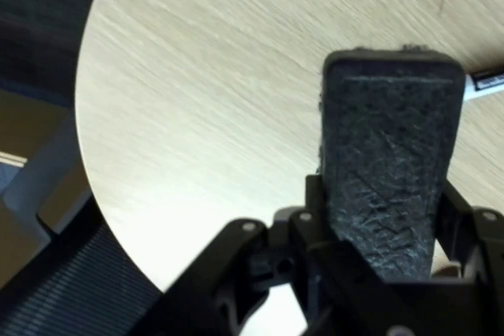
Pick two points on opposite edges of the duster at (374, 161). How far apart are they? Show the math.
Physical size ≈ 4.9 cm
Opposite edges: (319, 157), (448, 167)
Size in the image = √((448 − 319)² + (167 − 157)²) = 129 px
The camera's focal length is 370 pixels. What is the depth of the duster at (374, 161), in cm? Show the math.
Depth = focal length × physical size ÷ size in the image = 370 × 4.9 ÷ 129 = 14.1 cm
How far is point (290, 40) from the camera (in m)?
0.26
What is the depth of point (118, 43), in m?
0.27
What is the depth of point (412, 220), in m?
0.15
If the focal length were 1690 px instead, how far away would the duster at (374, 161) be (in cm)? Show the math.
Depth = focal length × physical size ÷ size in the image = 1690 × 4.9 ÷ 129 = 64.2 cm
